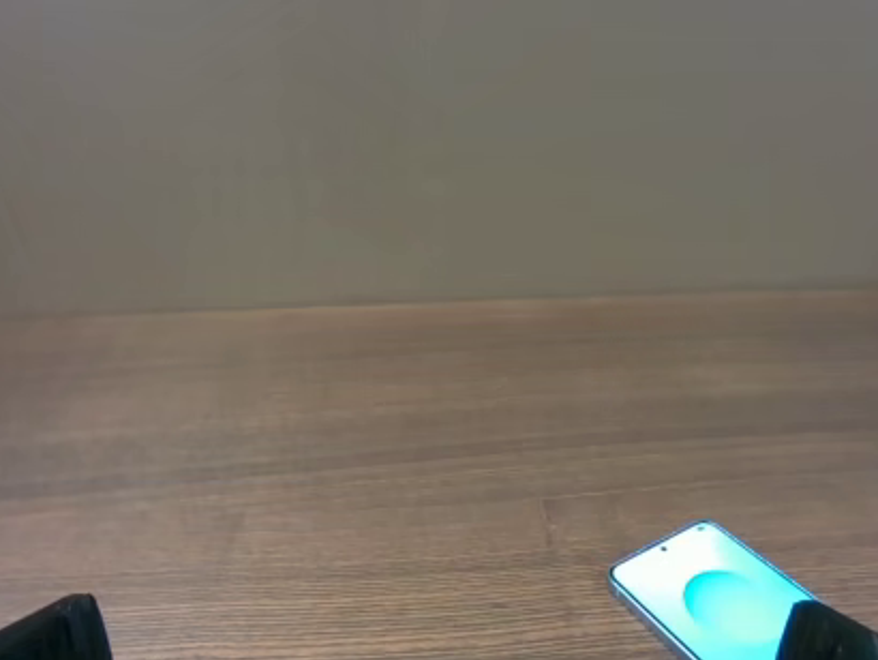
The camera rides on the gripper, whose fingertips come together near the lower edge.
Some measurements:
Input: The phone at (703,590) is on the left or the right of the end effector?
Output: Right.
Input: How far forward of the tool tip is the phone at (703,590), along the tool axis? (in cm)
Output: Roughly 17.1 cm.
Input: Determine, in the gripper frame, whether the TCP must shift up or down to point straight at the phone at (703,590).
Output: Down.
